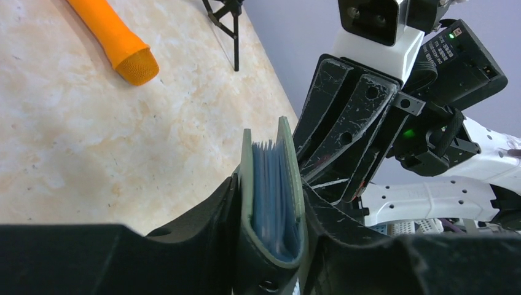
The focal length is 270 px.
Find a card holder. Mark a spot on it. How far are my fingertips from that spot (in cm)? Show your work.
Where the fingertips would meet: at (264, 182), depth ≈ 14.9 cm
Card holder: at (272, 241), depth ≈ 8.9 cm
Ahead = object depth - fingertip depth = 8.9 - 14.9 = -6.0 cm
Right of the fingertips ≈ 0.3 cm
Down from the fingertips ≈ 1.2 cm
Distance = √(ahead² + right² + down²) = √((-6.0)² + 0.3² + 1.2²) = 6.1 cm
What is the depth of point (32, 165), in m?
0.232
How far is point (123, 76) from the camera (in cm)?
31.8
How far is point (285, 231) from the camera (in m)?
0.094
